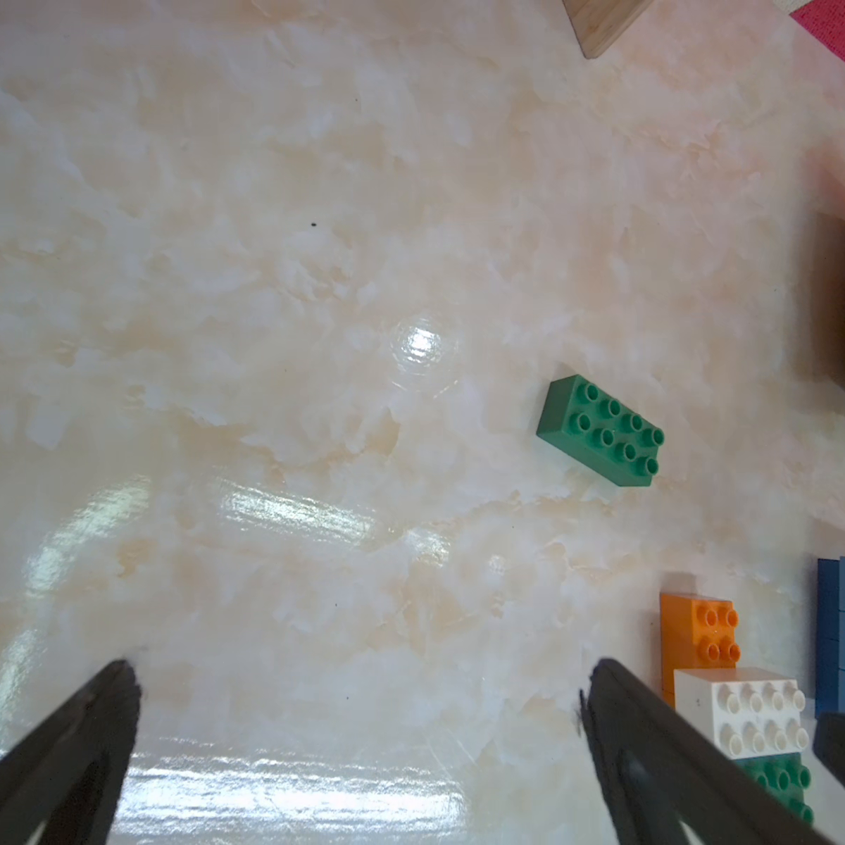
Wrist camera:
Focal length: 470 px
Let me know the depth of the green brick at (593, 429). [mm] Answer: 245 mm.
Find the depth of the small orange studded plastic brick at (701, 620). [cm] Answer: 24.8 cm.
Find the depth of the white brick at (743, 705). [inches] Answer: 8.7 in.
